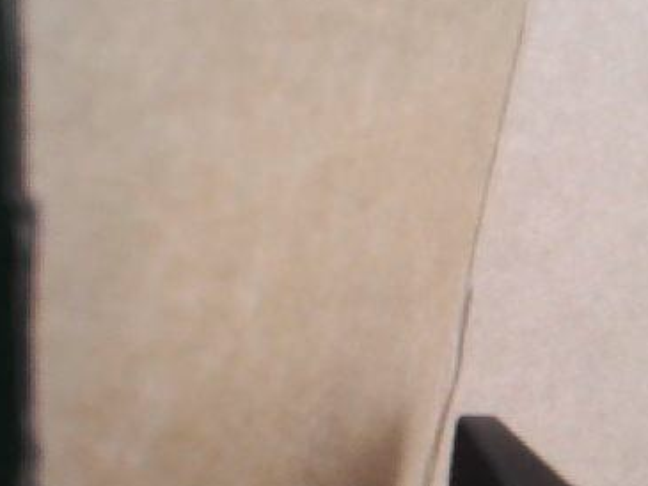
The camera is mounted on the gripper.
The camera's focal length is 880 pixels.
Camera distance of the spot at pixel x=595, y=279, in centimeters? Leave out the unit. 16.7
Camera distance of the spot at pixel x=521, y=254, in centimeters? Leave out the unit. 15.8
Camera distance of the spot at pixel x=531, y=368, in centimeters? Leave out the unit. 16.7
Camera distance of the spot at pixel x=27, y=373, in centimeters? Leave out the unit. 12.4
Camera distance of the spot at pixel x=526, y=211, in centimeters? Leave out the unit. 15.5
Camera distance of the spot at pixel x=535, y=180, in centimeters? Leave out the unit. 15.4
